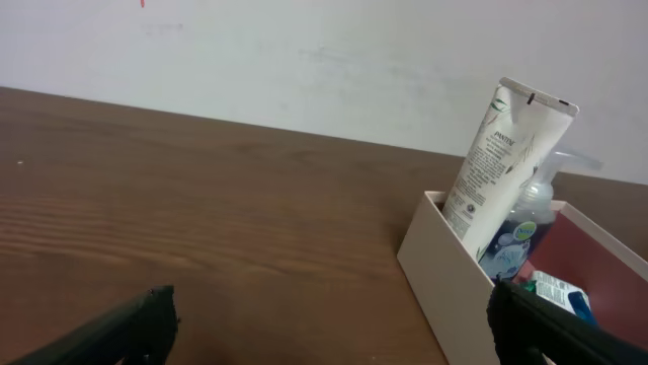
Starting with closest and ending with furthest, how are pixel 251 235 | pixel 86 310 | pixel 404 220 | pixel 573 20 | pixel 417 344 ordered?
pixel 86 310 < pixel 417 344 < pixel 251 235 < pixel 404 220 < pixel 573 20

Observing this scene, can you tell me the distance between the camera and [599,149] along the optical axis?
2.332 ft

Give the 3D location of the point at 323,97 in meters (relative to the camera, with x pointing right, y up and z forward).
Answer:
(-0.005, 0.151, 0.580)

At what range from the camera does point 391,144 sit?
2.122 ft

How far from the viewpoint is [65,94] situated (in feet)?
1.738

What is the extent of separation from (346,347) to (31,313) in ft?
0.780

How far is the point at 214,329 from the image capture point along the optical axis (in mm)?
258

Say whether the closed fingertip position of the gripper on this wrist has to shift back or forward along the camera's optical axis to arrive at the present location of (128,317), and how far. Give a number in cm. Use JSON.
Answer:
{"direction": "back", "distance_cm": 2.3}

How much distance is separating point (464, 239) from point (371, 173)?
25.9cm

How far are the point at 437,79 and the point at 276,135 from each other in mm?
303

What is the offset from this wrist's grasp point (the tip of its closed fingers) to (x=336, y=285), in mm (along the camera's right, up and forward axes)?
(11, -66, 228)

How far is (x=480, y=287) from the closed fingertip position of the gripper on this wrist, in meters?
0.190

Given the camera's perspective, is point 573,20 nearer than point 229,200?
No

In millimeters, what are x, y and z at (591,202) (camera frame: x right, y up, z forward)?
(512, -36, 627)

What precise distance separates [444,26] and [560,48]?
0.225 metres

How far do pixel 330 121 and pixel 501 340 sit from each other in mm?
550

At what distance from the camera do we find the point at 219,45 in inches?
20.25

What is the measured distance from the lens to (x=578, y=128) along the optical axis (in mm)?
674

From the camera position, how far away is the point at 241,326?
0.869 feet

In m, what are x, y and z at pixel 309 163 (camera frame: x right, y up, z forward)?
(-0.026, 0.031, 0.516)

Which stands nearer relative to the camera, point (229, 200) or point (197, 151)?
point (229, 200)

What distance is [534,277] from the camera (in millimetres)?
346

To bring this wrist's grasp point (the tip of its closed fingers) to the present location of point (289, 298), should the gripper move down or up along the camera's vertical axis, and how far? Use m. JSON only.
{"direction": "down", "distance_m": 0.070}

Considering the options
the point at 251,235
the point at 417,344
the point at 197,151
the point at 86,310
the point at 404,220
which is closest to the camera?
the point at 86,310

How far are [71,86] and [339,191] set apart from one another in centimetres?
46.4

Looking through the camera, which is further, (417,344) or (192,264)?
(192,264)

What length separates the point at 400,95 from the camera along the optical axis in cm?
59.4
